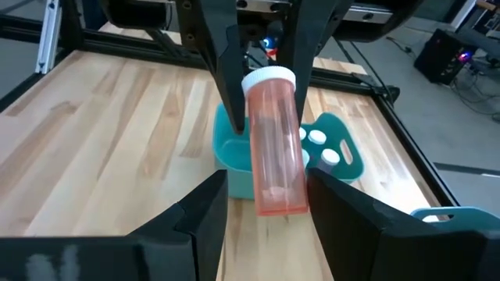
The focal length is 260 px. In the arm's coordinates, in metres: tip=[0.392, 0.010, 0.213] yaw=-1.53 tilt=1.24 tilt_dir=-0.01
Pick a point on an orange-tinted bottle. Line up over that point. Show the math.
Orange-tinted bottle: pixel (268, 85)
Going straight down, the gripper lands at: (273, 181)
Error right in the picture ≈ -0.007 m
Error up in the picture ≈ 0.028 m
Picture right, in the arm's axes = (cos(yaw), sin(yaw)) = (cos(-1.53), sin(-1.53)) = (0.041, -0.999)
Picture up, in the arm's axes = (-sin(yaw), cos(yaw)) = (0.999, 0.041)
Move = error right * picture right + error up * picture up = -0.007 * (0.041, -0.999) + 0.028 * (0.999, 0.041) = (0.028, 0.008) m
New position = tip + move = (0.392, 0.010) + (0.028, 0.008) = (0.420, 0.018) m
Length of the move = sqrt(0.028^2 + 0.008^2) = 0.029 m
Already lined up (within 0.02 m)? 0.029 >= 0.02, so no
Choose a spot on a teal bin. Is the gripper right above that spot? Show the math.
Teal bin: pixel (231, 144)
Going straight down, the gripper lands at: (273, 181)
Error right in the picture ≈ -0.006 m
Error up in the picture ≈ 0.248 m
Picture right, in the arm's axes = (cos(yaw), sin(yaw)) = (cos(-1.53), sin(-1.53)) = (0.041, -0.999)
Picture up, in the arm's axes = (-sin(yaw), cos(yaw)) = (0.999, 0.041)
Move = error right * picture right + error up * picture up = -0.006 * (0.041, -0.999) + 0.248 * (0.999, 0.041) = (0.248, 0.016) m
New position = tip + move = (0.392, 0.010) + (0.248, 0.016) = (0.640, 0.026) m
Length of the move = sqrt(0.248^2 + 0.016^2) = 0.249 m
Lined up (within 0.02 m)? 0.249 >= 0.02, so no
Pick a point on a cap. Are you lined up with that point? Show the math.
Cap: pixel (330, 157)
Going straight down, the gripper lands at: (273, 181)
Error right in the picture ≈ 0.132 m
Error up in the picture ≈ 0.188 m
Picture right, in the arm's axes = (cos(yaw), sin(yaw)) = (cos(-1.53), sin(-1.53)) = (0.041, -0.999)
Picture up, in the arm's axes = (-sin(yaw), cos(yaw)) = (0.999, 0.041)
Move = error right * picture right + error up * picture up = 0.132 * (0.041, -0.999) + 0.188 * (0.999, 0.041) = (0.193, -0.124) m
New position = tip + move = (0.392, 0.010) + (0.193, -0.124) = (0.585, -0.114) m
Length of the move = sqrt(0.193^2 + (-0.124)^2) = 0.229 m
Lined up (within 0.02 m)? 0.229 >= 0.02, so no
